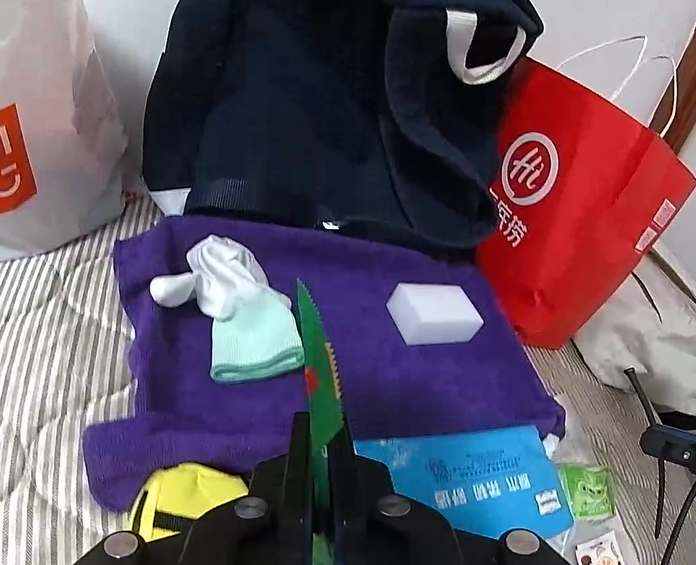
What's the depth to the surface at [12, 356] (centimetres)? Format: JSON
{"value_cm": 21.7}
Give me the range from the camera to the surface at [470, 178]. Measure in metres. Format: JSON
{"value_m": 0.356}
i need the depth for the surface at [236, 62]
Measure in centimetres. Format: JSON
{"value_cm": 34.2}
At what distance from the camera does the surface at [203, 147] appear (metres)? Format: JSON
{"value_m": 0.358}
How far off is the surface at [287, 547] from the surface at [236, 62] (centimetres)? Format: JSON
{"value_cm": 38.9}
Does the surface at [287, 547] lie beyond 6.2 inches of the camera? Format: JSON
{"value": false}
